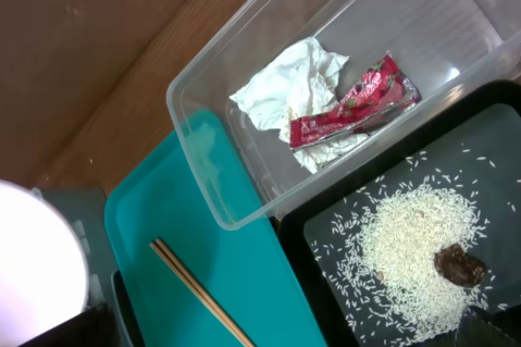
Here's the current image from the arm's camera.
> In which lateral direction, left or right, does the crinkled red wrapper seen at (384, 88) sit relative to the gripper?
right
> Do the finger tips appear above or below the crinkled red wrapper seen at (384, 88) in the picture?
below
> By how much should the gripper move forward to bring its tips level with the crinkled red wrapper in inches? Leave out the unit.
11.5
